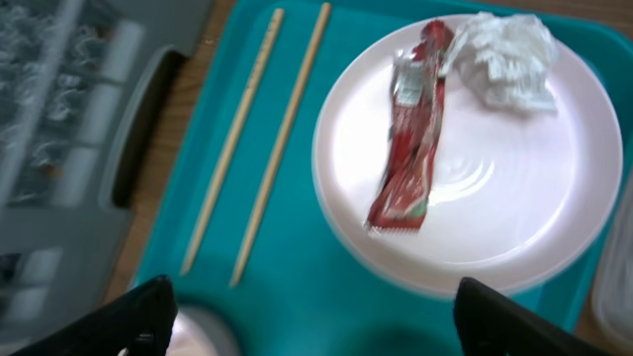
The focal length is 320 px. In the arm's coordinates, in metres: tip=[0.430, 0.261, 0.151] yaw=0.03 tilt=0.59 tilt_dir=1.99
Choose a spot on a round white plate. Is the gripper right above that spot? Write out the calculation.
Round white plate: at (528, 172)
Spot straight below the gripper: (361, 248)
Offset right in the picture ≈ 0.109 m
Offset up in the picture ≈ 0.051 m
Picture right, in the arm's axes = (cos(yaw), sin(yaw)) = (cos(0.03), sin(0.03)) = (1.000, 0.030)
Picture up, in the arm's axes = (-sin(yaw), cos(yaw)) = (-0.030, 1.000)
Move = offset right · picture right + offset up · picture up = 0.109 · (1.000, 0.030) + 0.051 · (-0.030, 1.000) = (0.107, 0.054) m
Target = tip + move = (0.430, 0.261) + (0.107, 0.054) = (0.537, 0.315) m
Length of the move = √(0.107² + 0.054²) = 0.120 m
Lined up (within 0.02 m)? 0.120 ≥ 0.02, so no
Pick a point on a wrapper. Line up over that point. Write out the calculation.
Wrapper: at (401, 203)
Spot straight below the gripper: (361, 248)
Offset right in the picture ≈ 0.027 m
Offset up in the picture ≈ 0.031 m
Picture right, in the arm's axes = (cos(yaw), sin(yaw)) = (cos(0.03), sin(0.03)) = (1.000, 0.030)
Picture up, in the arm's axes = (-sin(yaw), cos(yaw)) = (-0.030, 1.000)
Move = offset right · picture right + offset up · picture up = 0.027 · (1.000, 0.030) + 0.031 · (-0.030, 1.000) = (0.026, 0.032) m
Target = tip + move = (0.430, 0.261) + (0.026, 0.032) = (0.456, 0.293) m
Length of the move = √(0.026² + 0.032²) = 0.041 m
Already lined up (within 0.02 m)? 0.041 ≥ 0.02, so no
